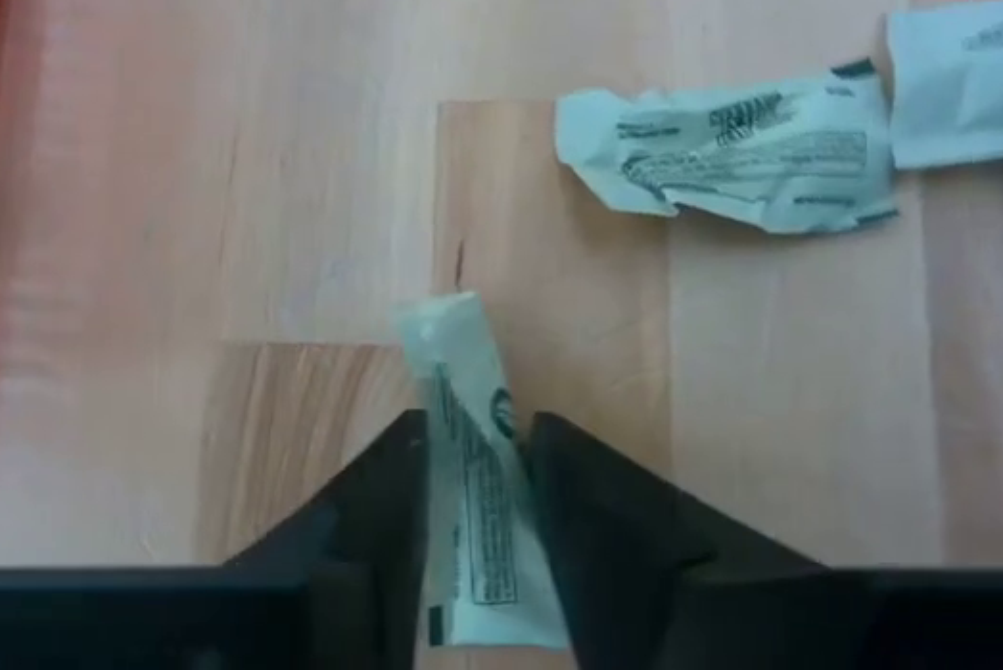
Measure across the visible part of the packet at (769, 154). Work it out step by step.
Physical size ~ 5.3 cm
Edges: (580, 174), (887, 142)
Size in pixels = sqrt((887 - 580)**2 + (174 - 142)**2) = 309 px
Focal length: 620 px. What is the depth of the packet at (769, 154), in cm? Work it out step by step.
Depth = focal length * physical size / size in pixels = 620 * 5.3 / 309 = 10.6 cm
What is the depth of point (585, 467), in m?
0.082
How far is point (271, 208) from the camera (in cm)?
12.2
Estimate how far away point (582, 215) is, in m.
0.115
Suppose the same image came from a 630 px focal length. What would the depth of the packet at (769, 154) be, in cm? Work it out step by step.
Depth = focal length * physical size / size in pixels = 630 * 5.3 / 309 = 10.8 cm
